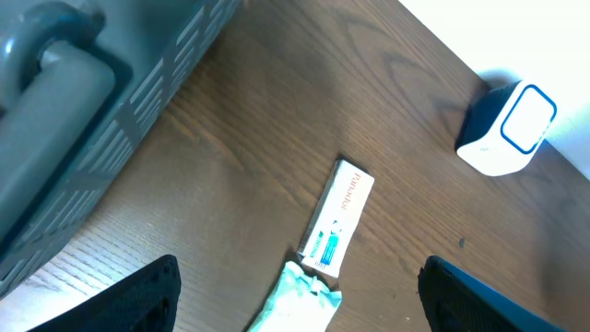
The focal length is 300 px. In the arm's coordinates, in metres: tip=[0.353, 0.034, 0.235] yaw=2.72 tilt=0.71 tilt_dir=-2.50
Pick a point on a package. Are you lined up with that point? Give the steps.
Package: at (338, 210)
Where the gripper would land, going straight down: (206, 228)
Offset right in the image ≈ 0.145 m
Offset up in the image ≈ 0.021 m
Image right, in the arm's axes = (cos(yaw), sin(yaw)) = (cos(2.72), sin(2.72)) = (-0.912, 0.409)
Image up, in the arm's axes = (-sin(yaw), cos(yaw)) = (-0.409, -0.912)
Move = offset right × image right + offset up × image up = 0.145 × (-0.912, 0.409) + 0.021 × (-0.409, -0.912) = (-0.141, 0.040) m
Target = tip + move = (0.353, 0.034) + (-0.141, 0.040) = (0.212, 0.074) m
Distance to move = √((-0.141)² + 0.040²) = 0.147 m
Lined up (within 0.02 m)? 0.147 ≥ 0.02, so no
